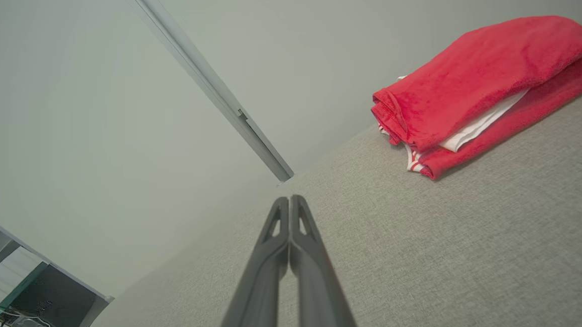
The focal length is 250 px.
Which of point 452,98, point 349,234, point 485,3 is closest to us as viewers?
point 349,234

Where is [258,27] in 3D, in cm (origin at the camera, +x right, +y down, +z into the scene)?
(-8.0, -33.2, 62.5)

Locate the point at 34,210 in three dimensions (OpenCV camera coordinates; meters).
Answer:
(-0.947, 0.173, 0.856)

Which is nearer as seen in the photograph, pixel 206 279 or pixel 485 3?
pixel 206 279

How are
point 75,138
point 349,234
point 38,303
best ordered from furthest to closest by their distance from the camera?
point 38,303
point 75,138
point 349,234

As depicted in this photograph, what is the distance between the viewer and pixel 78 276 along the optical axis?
0.99m

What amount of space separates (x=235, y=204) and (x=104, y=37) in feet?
1.93

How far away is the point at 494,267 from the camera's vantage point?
0.514ft

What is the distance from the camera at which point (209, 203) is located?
0.85 m

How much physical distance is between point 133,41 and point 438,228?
2.544 ft

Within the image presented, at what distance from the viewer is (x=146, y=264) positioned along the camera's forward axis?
3.168 ft

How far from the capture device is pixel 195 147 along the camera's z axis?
762mm

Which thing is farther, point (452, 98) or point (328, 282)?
point (452, 98)

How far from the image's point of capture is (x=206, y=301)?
11.90 inches

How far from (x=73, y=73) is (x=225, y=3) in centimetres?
46.5

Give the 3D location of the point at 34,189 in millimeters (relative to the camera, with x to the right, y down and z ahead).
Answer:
(-899, 90, 818)

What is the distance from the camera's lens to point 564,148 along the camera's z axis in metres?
0.19

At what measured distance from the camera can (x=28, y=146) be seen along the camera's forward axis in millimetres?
750

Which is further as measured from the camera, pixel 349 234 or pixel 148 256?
pixel 148 256

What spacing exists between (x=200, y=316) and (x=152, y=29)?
667mm

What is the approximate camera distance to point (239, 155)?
2.540 feet

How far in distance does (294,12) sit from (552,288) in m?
0.66

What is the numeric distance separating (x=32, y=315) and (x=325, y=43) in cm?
225.9
